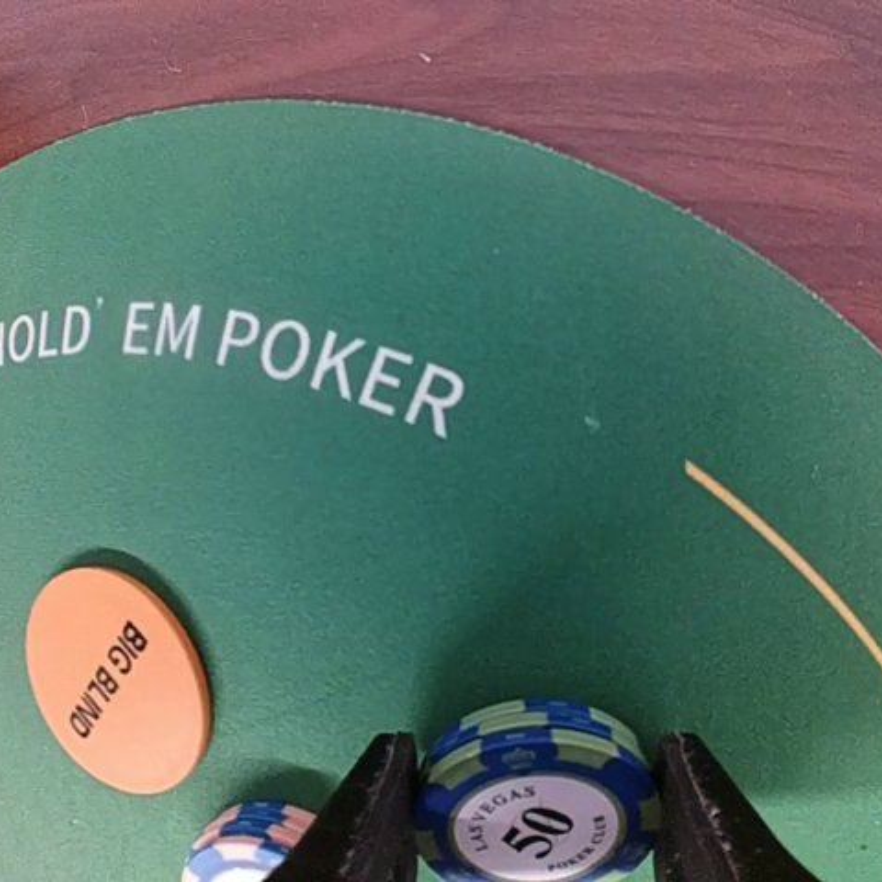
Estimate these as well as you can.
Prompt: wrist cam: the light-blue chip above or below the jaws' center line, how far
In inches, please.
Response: down by 0.6 inches

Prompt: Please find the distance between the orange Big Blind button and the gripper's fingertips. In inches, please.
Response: 3.3 inches

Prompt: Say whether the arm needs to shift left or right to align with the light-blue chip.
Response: left

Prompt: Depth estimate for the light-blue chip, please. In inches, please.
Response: 3.5 inches

